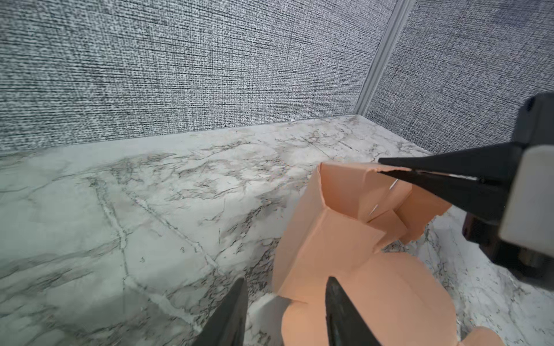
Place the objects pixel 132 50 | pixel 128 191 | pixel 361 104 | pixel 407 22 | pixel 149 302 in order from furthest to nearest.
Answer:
pixel 361 104, pixel 407 22, pixel 132 50, pixel 128 191, pixel 149 302

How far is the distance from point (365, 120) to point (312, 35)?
13.14 inches

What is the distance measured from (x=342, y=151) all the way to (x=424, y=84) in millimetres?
428

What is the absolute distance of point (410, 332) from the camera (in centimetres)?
18.1

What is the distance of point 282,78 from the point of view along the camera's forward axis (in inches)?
20.13

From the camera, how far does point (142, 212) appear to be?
225 mm

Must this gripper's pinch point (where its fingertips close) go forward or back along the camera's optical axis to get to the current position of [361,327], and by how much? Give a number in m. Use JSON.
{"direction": "back", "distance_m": 0.029}

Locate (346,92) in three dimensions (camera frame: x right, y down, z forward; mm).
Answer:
(223, -291, 710)

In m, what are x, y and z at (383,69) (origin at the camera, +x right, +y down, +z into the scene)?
(0.360, -0.372, 0.715)

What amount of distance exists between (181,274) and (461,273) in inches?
13.75

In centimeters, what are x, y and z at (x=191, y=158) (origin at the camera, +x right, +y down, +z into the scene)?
(-15.5, -3.0, 31.9)

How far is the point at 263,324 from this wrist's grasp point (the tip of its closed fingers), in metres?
0.10

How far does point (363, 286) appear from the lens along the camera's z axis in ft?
0.67

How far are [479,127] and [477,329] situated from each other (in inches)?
23.21

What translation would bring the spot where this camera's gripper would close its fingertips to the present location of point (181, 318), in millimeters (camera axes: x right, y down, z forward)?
(-85, 58, 65)

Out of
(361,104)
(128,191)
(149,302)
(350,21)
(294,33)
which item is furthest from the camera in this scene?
(361,104)

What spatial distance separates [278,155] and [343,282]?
0.25 meters

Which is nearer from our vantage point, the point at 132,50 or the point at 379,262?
the point at 379,262

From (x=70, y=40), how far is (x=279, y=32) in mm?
357

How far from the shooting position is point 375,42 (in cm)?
66.7

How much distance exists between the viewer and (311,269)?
15.4 cm

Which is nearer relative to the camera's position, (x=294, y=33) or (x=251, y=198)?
(x=251, y=198)

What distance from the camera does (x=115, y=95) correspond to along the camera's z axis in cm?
31.9

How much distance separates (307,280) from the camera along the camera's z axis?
0.523 ft

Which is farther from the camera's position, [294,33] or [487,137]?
[487,137]

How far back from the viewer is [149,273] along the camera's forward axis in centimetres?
17.9

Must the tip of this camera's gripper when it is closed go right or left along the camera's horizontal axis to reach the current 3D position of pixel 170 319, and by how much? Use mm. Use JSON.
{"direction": "left", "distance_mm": 93}
